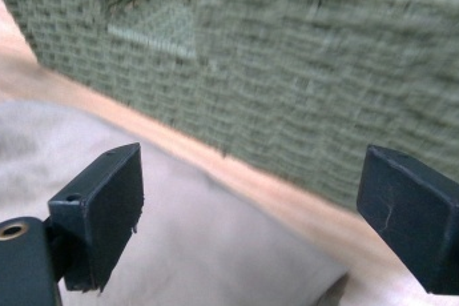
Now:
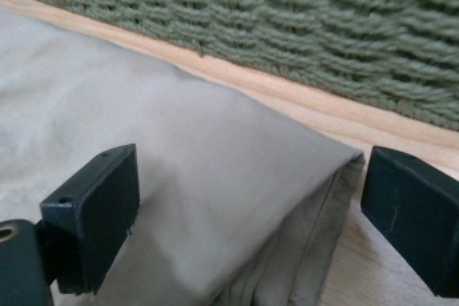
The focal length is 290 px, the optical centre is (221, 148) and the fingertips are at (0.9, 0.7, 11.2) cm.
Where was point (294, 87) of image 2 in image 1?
[297, 195]
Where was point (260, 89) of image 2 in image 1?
[270, 193]
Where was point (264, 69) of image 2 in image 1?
[274, 176]
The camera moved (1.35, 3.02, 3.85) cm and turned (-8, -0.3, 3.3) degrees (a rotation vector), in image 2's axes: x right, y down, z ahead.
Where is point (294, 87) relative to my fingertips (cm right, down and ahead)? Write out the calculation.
Match in image 1: (297, 195)
Lens distortion: small
Without the rotation = (297, 195) rotated by (8, 0.3, -3.3) degrees = (299, 150)
Parallax in y = 150 - 87 = 63 px
Pixels from centre = 150 - 148 = 2 px
Depth = (focal length * move down - pixels from centre * move ahead) / parallax = (290 * 3.02 - 2 * 3.85) / 63 = (875.8 - 7.7) / 63 = 868.1 / 63 = 13.8 cm
Right of the camera = (x - centre x) * depth / focal length = (294 - 221) * 13.8 / 290 = 3.5 cm
Down from the camera = (y - centre y) * depth / focal length = (87 - 148) * 13.8 / 290 = -2.9 cm
From the fingertips = (right, down, depth) - fingertips = (3.5, -2.9, 13.8) - (0.9, 0.7, 11.2) = (2.6, -3.6, 2.6) cm
Is that point where the fingertips would close? no
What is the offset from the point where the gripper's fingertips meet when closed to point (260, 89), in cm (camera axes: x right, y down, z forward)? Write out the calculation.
Match in image 1: (270, 193)
Lens distortion: small
Without the rotation = (270, 193) rotated by (8, 0.3, -3.3) degrees = (272, 149)
Parallax in y = 149 - 89 = 60 px
Pixels from centre = 149 - 148 = 1 px
Depth = (focal length * move down - pixels from centre * move ahead) / parallax = (290 * 3.02 - 1 * 3.85) / 60 = (875.8 - 3.85) / 60 = 871.95 / 60 = 14.5 cm
Right of the camera = (x - centre x) * depth / focal length = (260 - 221) * 14.5 / 290 = 1.9 cm
Down from the camera = (y - centre y) * depth / focal length = (89 - 148) * 14.5 / 290 = -3.0 cm
From the fingertips = (right, down, depth) - fingertips = (1.9, -3.0, 14.5) - (0.9, 0.7, 11.2) = (1.0, -3.7, 3.3) cm
Is that point where the fingertips would close? no
